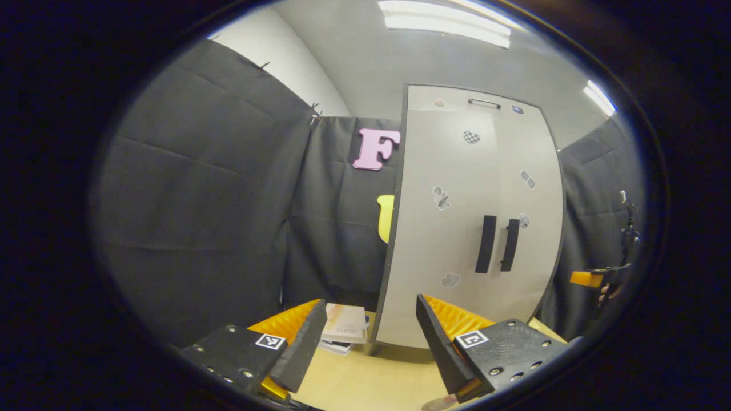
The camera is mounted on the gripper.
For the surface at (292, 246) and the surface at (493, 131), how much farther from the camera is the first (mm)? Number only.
584
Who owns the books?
Can't tell from the photo.
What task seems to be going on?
The gripper seems to be facing the cabinet, perhaps to open its doors, though the exact task isn't certain.
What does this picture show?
A fisheye view past two gripper fingers shows a pale cabinet with black handles and stickers on a light surface, with dark fabric hung around it, a pink letter F and some books.
